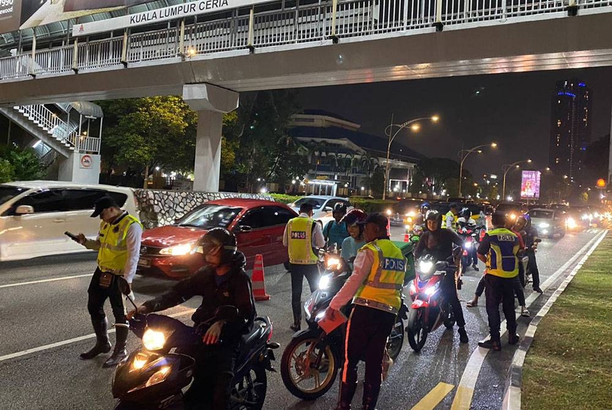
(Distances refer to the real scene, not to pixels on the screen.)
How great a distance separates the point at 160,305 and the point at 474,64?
11723 millimetres

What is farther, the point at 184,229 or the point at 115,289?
the point at 184,229

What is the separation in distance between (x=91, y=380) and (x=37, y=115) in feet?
87.8

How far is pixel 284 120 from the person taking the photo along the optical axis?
40188 millimetres

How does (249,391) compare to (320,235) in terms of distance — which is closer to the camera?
(249,391)

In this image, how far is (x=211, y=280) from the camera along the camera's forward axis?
3305mm

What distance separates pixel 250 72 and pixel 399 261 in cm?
1301

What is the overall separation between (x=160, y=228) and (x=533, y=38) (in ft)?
31.1

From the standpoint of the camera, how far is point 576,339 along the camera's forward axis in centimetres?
637

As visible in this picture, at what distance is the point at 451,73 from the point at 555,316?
326 inches

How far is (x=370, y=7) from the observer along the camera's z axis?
13188mm

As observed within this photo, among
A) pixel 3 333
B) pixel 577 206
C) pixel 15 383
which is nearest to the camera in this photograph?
pixel 15 383

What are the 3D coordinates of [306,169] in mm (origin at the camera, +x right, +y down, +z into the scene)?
(31, -3606, 48375)

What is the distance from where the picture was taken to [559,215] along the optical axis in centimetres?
2458

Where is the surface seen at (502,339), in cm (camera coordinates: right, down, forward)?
(271, 186, 664)

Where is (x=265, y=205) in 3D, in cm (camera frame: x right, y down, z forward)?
(-86, 2, 1016)

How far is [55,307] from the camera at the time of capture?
22.9 feet

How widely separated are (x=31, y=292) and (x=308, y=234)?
4808 mm

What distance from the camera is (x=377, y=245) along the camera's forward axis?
3.72m

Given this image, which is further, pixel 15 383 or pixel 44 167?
pixel 44 167

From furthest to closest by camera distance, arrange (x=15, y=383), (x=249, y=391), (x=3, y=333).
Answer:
(x=3, y=333), (x=15, y=383), (x=249, y=391)

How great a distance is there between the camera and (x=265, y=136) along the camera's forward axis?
1543 inches

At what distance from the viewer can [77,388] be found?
169 inches
